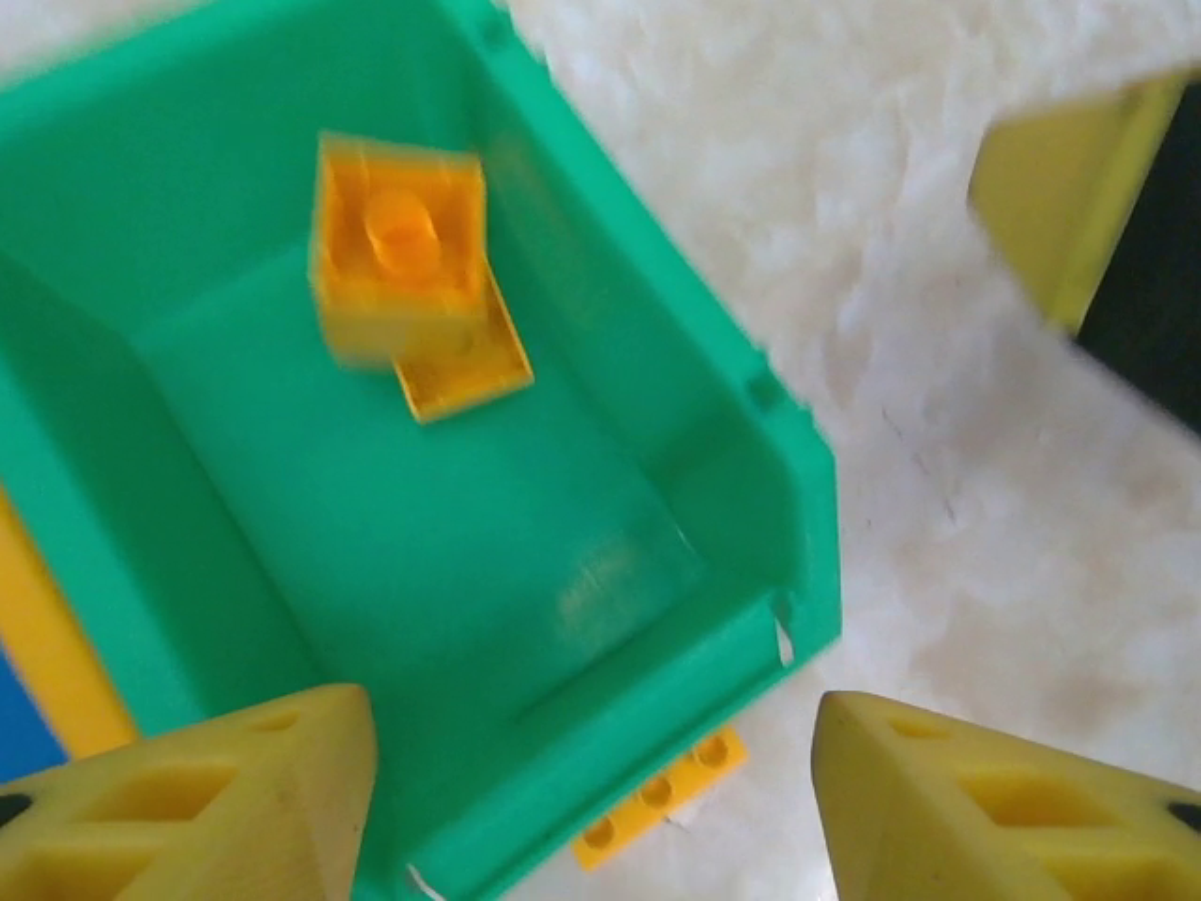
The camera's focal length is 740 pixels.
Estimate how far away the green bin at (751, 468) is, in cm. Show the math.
Real size ≈ 18.7 cm
Edge pixels: (84, 56), (637, 784)
Apparent size = √((637 − 84)² + (784 − 56)²) = 914 px
Distance from the camera = focal length × real size / apparent size = 740 × 18.7 / 914 = 15.1 cm
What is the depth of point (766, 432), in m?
0.14
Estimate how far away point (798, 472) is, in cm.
13.5
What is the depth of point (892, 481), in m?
0.22
